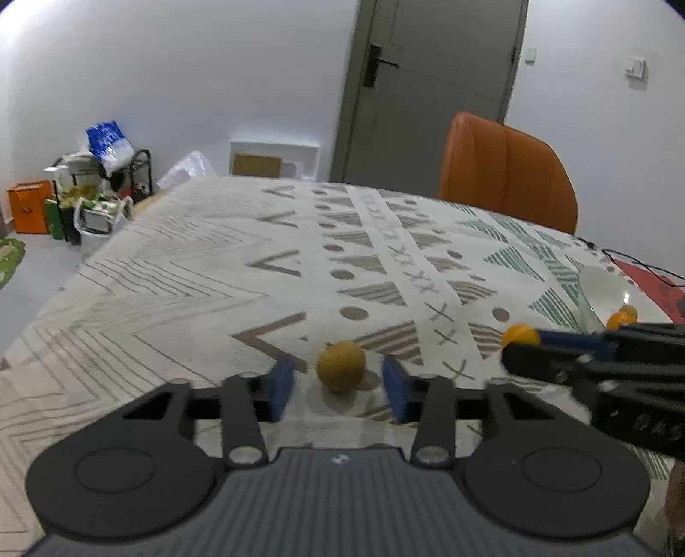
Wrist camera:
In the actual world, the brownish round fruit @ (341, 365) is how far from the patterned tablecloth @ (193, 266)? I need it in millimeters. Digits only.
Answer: 145
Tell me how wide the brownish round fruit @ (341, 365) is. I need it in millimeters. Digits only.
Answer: 25
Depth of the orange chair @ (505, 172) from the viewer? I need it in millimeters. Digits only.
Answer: 694
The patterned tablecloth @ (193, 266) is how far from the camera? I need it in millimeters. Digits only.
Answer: 227
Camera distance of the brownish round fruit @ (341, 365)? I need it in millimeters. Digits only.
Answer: 155
